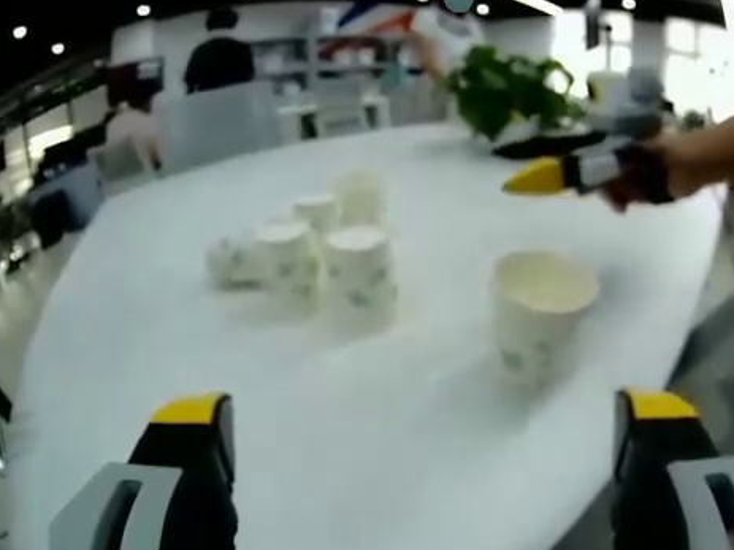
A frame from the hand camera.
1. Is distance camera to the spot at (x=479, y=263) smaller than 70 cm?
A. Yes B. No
A
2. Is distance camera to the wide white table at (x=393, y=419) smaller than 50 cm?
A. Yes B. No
A
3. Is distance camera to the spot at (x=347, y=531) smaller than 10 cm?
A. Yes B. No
B
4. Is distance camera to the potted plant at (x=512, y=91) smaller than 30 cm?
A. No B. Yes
A
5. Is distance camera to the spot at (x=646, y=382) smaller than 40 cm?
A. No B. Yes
B
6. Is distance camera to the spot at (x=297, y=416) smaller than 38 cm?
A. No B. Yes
B
